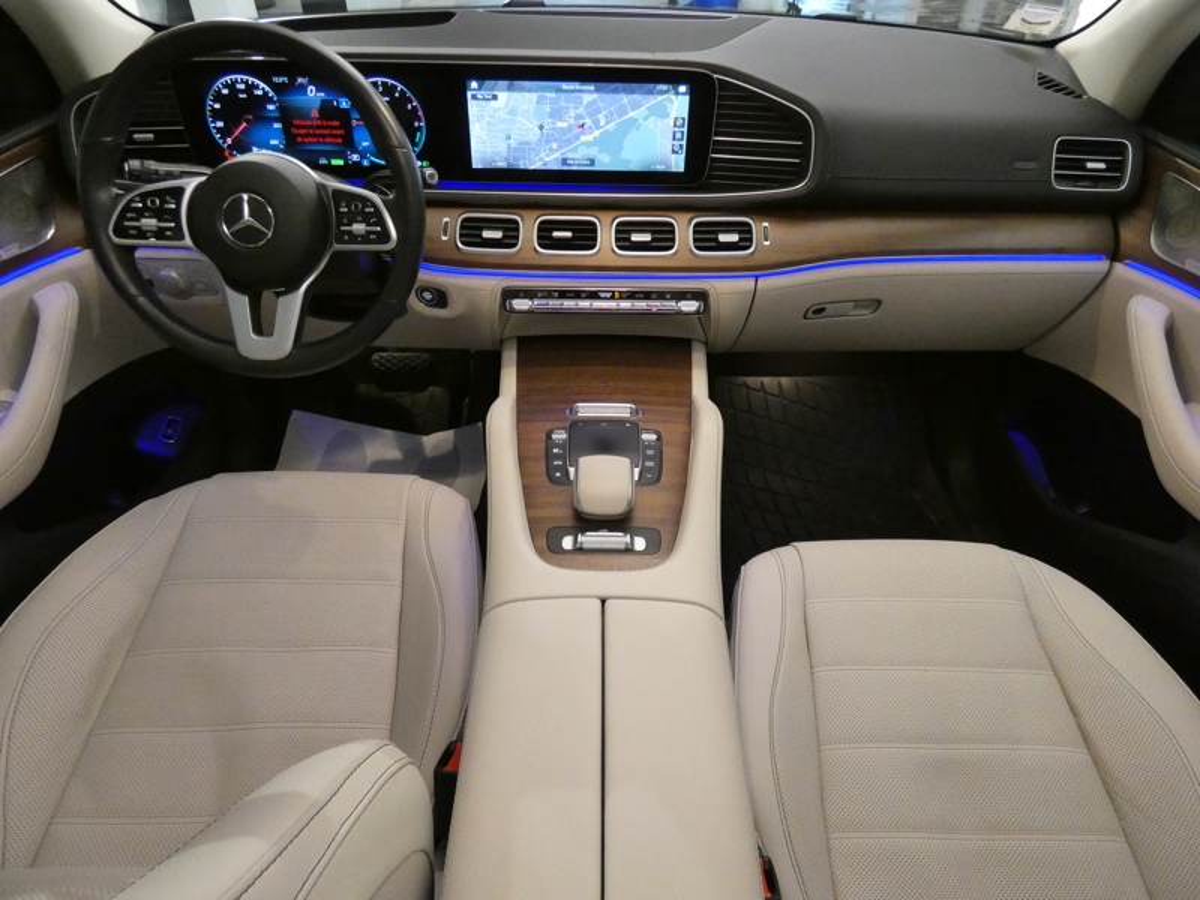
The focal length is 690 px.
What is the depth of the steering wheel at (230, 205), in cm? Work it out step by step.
Edges: (251, 22), (251, 376)
True size ≈ 40.7 cm
Size in pixels = 376 - 22 = 354 px
Distance from the camera = focal length × true size / size in pixels = 690 × 40.7 / 354 = 79.3 cm
